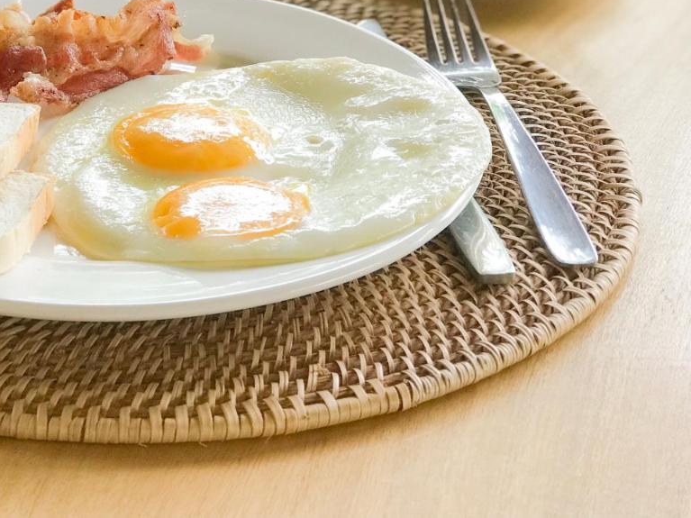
how long the fried egg located at [260, 161] is in cm? Leave out the unit.
16.9
Length of the straight line joining the fried egg located at [260, 161] and the white plate located at [165, 284] in cm? Leave out the unit.
9.6
